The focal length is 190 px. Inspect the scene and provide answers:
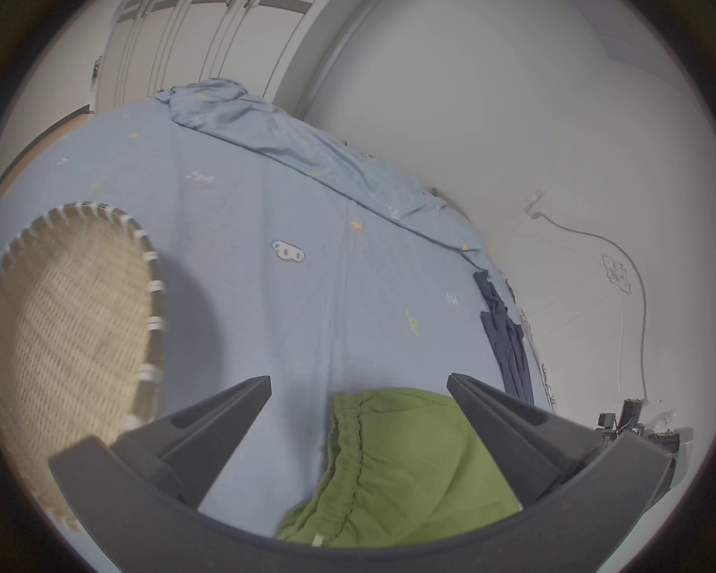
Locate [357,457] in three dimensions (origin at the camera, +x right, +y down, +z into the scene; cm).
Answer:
(-0.1, 15.1, 13.4)

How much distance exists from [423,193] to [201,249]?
0.744 m

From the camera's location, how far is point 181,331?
0.142 metres

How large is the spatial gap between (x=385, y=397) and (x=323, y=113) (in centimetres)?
156.6

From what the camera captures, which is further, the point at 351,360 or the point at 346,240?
the point at 346,240

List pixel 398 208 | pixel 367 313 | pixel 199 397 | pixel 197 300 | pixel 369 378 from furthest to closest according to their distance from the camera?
pixel 398 208
pixel 367 313
pixel 369 378
pixel 197 300
pixel 199 397

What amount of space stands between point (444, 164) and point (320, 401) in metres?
1.681

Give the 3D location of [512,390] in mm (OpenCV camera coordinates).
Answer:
(411, 279, 388)

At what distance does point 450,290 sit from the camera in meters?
0.488

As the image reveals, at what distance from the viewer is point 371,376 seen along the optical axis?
22.8cm

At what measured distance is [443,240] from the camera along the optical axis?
2.081 feet

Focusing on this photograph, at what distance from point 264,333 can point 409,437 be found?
0.632ft

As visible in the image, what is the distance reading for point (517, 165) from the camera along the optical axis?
1.080 m

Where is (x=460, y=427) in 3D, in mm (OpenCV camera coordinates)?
(138, 190, 204)

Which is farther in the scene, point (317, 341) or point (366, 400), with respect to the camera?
point (317, 341)

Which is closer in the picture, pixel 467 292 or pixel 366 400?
pixel 366 400

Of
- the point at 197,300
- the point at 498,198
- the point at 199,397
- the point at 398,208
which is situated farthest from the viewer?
the point at 498,198

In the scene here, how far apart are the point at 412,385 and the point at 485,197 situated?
1643mm

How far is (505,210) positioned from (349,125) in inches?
48.68

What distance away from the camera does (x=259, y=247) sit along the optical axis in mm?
246

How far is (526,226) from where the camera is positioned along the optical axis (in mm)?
919

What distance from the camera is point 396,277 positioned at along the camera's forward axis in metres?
0.381

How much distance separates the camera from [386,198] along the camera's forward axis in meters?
0.525
